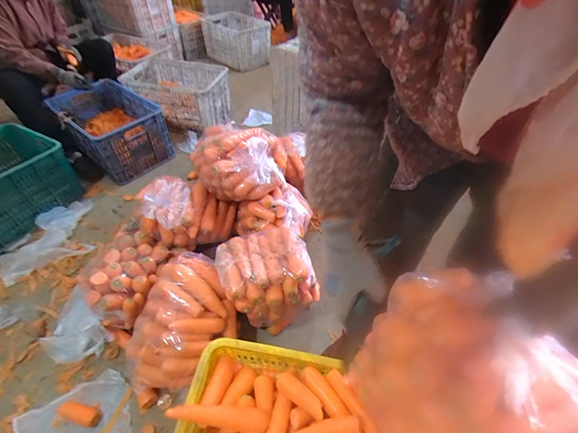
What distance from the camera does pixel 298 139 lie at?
120.1cm

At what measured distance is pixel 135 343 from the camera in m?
0.827

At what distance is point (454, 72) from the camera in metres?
0.205

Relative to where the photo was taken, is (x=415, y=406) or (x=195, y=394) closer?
(x=415, y=406)

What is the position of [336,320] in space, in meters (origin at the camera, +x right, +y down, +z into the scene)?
(0.162, 0.354, 0.995)

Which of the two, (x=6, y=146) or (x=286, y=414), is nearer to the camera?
(x=286, y=414)

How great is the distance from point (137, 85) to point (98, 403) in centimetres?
161.3

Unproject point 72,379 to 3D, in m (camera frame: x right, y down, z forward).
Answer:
(-0.689, 0.519, 0.932)

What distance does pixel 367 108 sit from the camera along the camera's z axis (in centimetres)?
36.0

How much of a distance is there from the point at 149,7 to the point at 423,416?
2.520m

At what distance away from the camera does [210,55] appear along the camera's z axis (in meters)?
2.445

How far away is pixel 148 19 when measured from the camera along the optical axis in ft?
6.611

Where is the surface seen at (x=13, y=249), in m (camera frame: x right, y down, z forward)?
(-1.326, 0.158, 1.411)

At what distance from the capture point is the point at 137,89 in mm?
1716

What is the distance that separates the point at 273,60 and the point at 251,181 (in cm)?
86.5

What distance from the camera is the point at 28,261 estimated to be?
1312mm

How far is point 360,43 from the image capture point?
0.856 feet

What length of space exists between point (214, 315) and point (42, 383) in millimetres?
626

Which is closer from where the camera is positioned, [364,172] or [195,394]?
[364,172]

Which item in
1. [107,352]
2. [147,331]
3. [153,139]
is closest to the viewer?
[147,331]

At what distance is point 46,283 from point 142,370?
76.8 cm

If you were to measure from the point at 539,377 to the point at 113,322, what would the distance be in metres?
1.041

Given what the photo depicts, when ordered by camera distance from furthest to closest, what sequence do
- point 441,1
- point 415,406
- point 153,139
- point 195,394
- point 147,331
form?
1. point 153,139
2. point 147,331
3. point 195,394
4. point 415,406
5. point 441,1
